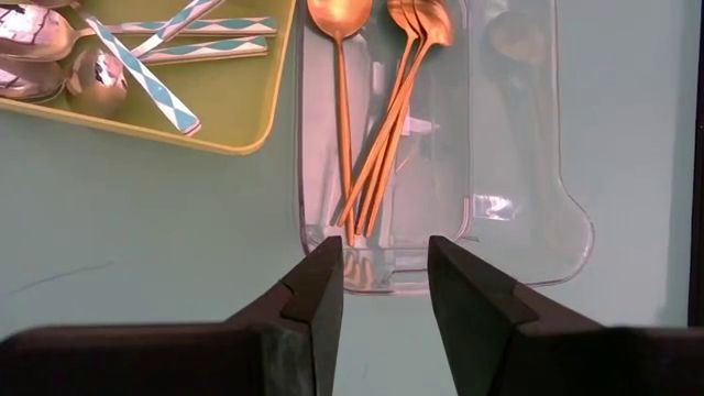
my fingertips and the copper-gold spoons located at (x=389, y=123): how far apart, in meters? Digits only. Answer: 0.184
